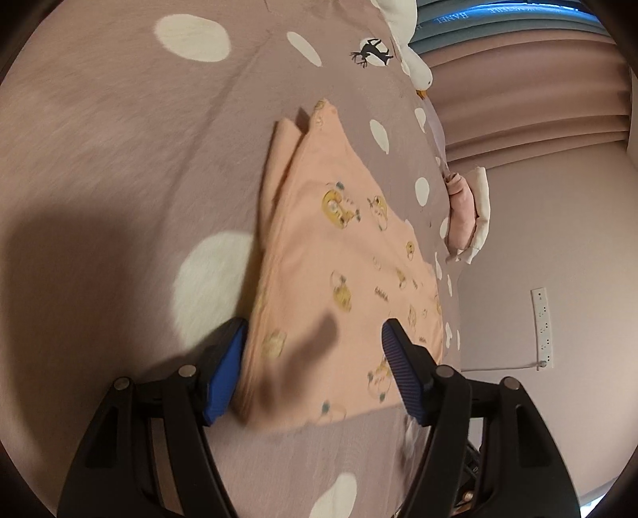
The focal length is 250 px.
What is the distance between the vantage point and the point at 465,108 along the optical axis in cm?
97.0

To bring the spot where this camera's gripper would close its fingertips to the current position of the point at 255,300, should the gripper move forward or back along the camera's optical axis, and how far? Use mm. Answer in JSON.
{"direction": "back", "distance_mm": 20}

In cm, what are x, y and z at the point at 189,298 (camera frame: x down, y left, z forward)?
(1.5, 5.3, 9.1)

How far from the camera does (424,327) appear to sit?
33.7 cm

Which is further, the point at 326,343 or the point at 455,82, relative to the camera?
the point at 455,82

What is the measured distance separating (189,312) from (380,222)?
0.749ft

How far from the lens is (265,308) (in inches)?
4.41

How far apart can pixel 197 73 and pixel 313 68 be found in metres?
0.190

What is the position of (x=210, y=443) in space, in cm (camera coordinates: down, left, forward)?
(7.6, 4.5, 7.3)

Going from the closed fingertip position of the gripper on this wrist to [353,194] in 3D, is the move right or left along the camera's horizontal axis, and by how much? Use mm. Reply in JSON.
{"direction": "right", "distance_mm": 33}

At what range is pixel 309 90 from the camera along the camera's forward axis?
209mm

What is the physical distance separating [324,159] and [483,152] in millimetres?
1535

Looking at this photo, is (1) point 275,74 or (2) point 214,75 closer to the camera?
(2) point 214,75

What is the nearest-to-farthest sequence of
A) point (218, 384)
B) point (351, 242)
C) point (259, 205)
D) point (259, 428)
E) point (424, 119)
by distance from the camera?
point (218, 384)
point (259, 428)
point (259, 205)
point (351, 242)
point (424, 119)

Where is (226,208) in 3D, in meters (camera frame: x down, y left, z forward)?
(-0.026, 0.046, 0.115)

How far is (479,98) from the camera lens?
87.8 centimetres

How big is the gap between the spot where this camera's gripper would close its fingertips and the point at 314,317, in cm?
1.4

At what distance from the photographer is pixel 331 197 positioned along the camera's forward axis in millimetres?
188

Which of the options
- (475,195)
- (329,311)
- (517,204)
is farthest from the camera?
(517,204)

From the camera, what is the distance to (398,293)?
0.274m

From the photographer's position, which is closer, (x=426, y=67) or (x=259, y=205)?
(x=259, y=205)

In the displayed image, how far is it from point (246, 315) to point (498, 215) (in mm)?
1514

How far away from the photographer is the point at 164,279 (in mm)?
83

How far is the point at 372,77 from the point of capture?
13.16 inches

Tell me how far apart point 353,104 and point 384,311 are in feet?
0.957

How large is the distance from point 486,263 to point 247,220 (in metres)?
1.359

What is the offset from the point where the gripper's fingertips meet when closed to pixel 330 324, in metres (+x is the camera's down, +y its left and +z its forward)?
(0.007, -0.008, 0.027)
